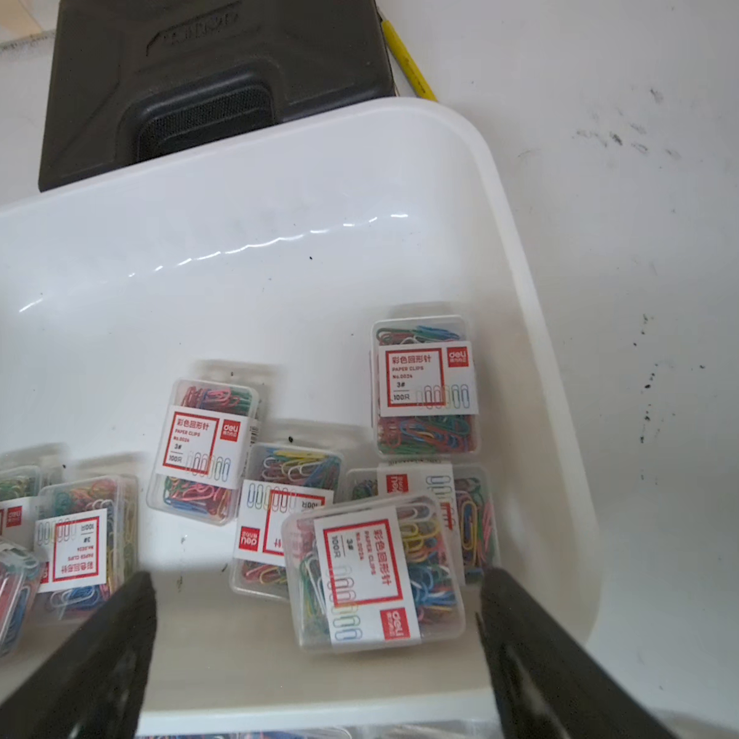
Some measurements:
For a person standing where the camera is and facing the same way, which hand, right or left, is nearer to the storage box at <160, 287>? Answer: left
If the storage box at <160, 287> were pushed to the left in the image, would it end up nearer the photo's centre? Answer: no
